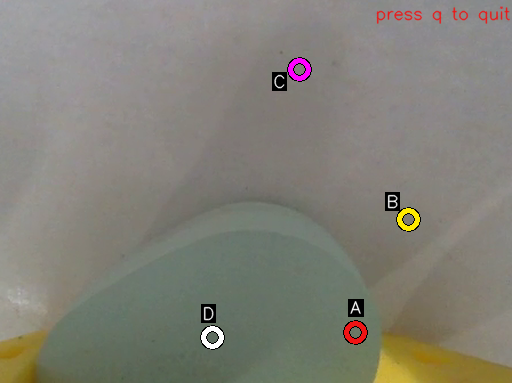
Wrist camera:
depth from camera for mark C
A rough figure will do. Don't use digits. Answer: Eight centimetres
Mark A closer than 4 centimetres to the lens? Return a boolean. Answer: False
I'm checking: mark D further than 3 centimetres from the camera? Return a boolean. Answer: True
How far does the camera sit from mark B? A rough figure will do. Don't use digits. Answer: Nine centimetres
